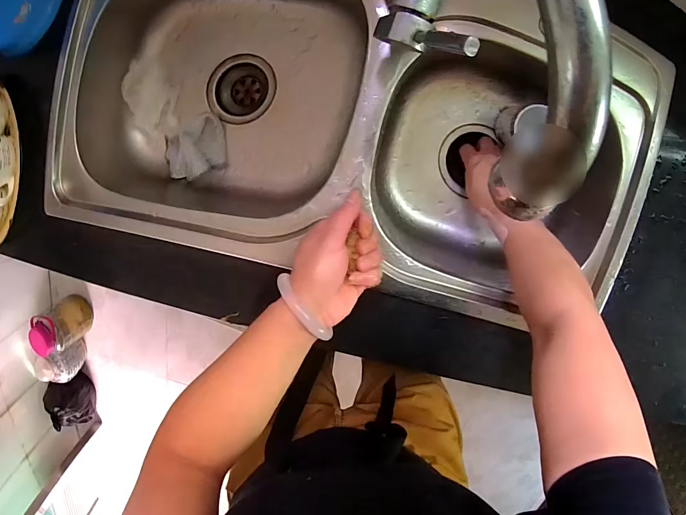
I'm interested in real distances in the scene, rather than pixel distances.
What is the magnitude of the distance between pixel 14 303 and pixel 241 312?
154.7 cm

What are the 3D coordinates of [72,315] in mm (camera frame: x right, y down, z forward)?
(-1079, 193, 1283)

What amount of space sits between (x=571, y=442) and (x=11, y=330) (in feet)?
6.24

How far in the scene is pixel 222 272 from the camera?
44.6cm

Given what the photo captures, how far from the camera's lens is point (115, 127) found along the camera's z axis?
529 millimetres

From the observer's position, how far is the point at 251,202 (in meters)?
0.57

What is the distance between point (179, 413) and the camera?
308 millimetres

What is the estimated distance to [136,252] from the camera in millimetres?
455

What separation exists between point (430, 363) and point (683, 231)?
0.39 meters

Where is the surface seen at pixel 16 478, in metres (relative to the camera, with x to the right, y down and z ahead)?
(-1.660, 1.010, 1.207)

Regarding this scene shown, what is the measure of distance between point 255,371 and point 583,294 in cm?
29.5

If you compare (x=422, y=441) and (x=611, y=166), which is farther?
(x=422, y=441)

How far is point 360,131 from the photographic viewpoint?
393 mm

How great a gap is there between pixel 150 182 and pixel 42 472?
1.95 meters

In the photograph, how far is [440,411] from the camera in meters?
0.56

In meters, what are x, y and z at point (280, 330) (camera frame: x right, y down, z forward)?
(-0.054, 0.062, 0.330)

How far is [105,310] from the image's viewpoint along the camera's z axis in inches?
57.46

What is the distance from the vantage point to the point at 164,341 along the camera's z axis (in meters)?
1.41

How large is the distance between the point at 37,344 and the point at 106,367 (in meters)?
0.37
